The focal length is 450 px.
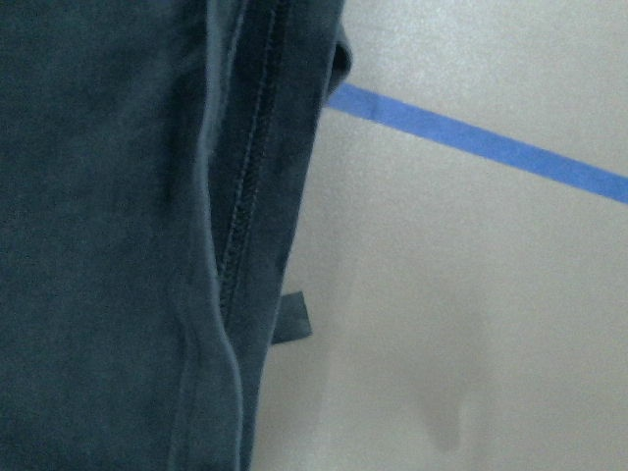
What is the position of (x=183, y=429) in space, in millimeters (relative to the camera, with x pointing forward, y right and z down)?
(141, -41, 61)

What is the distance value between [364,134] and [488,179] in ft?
0.162

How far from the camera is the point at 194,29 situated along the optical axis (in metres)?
0.142

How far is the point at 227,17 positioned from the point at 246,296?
89mm

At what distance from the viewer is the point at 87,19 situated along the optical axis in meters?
0.138

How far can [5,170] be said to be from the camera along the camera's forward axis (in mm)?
135

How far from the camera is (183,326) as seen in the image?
0.142 m

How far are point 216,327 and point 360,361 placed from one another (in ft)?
0.173

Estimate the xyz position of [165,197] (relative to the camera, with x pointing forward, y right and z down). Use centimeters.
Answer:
(14.3, -4.7, -1.1)

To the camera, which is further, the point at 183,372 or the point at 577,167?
the point at 577,167

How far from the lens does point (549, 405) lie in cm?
17.2

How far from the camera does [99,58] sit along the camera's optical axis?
13.9 cm

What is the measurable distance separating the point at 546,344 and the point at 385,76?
4.60 inches

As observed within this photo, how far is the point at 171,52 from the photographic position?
0.142m

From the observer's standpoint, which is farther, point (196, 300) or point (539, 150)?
point (539, 150)

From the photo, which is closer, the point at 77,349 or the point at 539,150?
the point at 77,349

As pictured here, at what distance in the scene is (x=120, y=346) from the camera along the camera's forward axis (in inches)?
5.52

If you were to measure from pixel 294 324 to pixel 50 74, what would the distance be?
0.360ft

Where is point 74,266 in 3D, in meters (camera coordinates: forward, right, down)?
(0.139, -0.074, 0.010)

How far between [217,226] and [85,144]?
4.7 cm

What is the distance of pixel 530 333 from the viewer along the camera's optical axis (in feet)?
0.560
